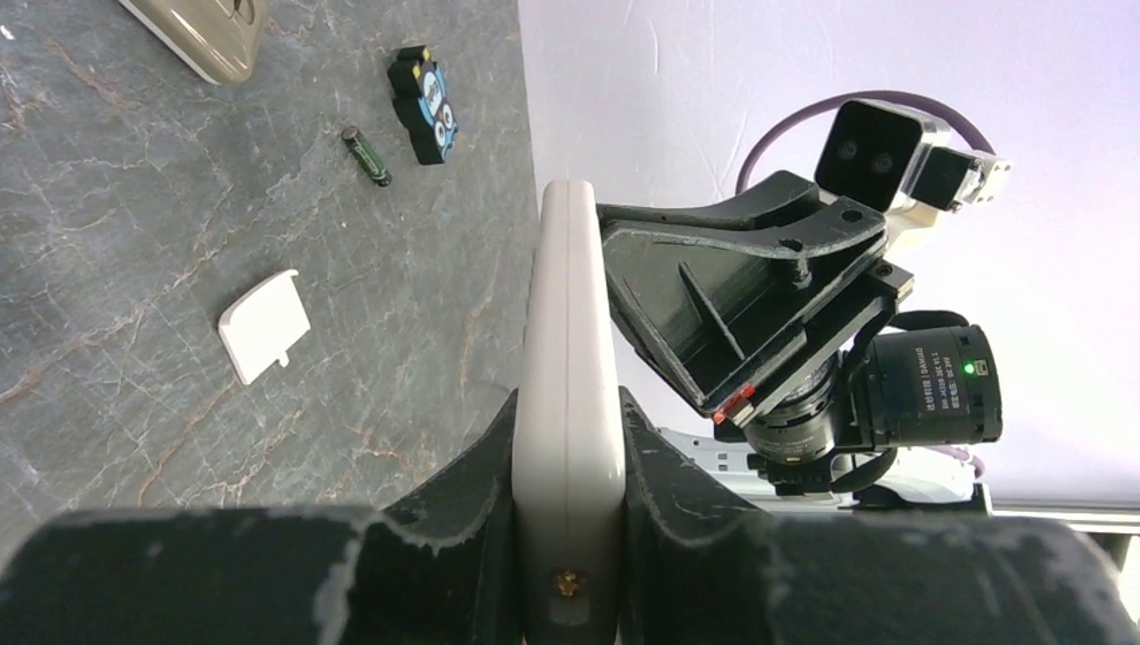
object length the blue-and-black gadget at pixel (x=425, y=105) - 8 cm.
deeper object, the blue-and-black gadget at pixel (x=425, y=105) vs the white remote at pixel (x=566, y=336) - The blue-and-black gadget.
